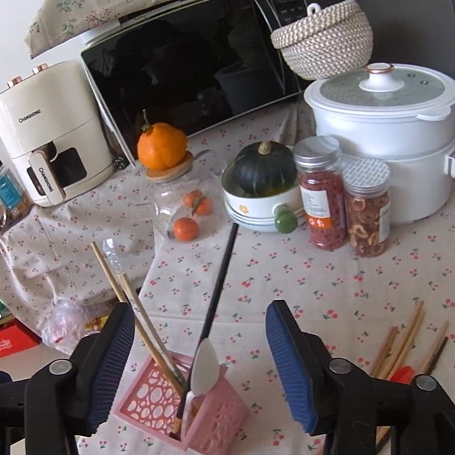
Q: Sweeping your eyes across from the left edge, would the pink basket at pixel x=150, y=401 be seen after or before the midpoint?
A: before
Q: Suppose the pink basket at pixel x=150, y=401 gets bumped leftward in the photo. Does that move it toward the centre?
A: no
